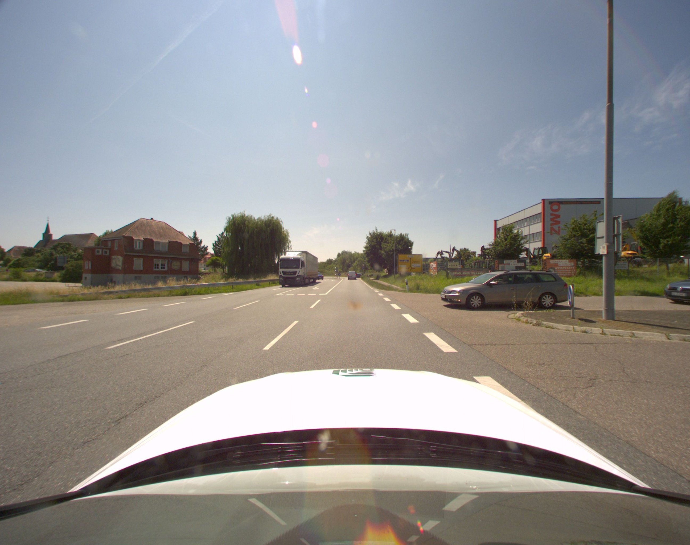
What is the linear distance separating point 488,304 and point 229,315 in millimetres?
9588

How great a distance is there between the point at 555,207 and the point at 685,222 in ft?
80.4

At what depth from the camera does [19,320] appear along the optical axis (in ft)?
30.8

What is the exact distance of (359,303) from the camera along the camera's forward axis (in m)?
12.3

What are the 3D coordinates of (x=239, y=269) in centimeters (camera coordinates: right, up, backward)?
(-2303, 18, -5376)

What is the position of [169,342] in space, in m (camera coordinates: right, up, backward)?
(-4.04, -1.58, -5.78)

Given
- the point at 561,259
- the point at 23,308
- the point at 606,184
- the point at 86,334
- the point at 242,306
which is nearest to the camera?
the point at 86,334

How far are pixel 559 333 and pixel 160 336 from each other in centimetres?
963

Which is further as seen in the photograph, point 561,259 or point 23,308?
point 561,259

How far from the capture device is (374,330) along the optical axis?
21.6 feet

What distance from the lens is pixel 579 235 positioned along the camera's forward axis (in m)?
24.9

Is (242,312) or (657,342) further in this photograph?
(242,312)

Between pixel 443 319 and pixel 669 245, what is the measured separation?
105 feet

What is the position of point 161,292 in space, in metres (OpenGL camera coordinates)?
(-13.74, -1.58, -18.80)

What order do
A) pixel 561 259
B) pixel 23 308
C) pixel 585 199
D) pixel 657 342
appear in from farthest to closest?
pixel 585 199, pixel 561 259, pixel 23 308, pixel 657 342

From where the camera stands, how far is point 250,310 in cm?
1048

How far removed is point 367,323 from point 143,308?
10.9 m

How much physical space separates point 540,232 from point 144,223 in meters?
75.7

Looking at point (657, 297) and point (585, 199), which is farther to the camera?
point (585, 199)

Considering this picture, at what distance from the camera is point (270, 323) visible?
7763mm

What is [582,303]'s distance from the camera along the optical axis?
10.8m

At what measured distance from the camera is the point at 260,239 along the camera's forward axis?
49969mm

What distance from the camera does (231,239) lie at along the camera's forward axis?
5241 centimetres
